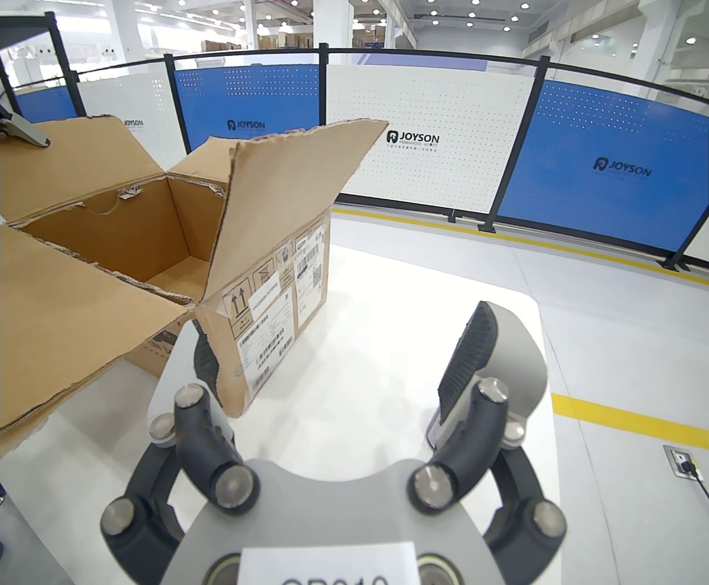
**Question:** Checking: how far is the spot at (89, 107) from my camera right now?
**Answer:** The depth is 247.5 centimeters.

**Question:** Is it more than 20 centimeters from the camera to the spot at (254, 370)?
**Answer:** yes

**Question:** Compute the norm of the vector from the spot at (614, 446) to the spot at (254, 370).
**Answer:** Somewhere around 125.5 centimeters.

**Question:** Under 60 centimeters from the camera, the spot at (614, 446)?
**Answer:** no

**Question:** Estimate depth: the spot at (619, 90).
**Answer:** Maybe 146.8 centimeters.

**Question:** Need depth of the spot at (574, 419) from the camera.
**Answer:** Looks like 94.0 centimeters.

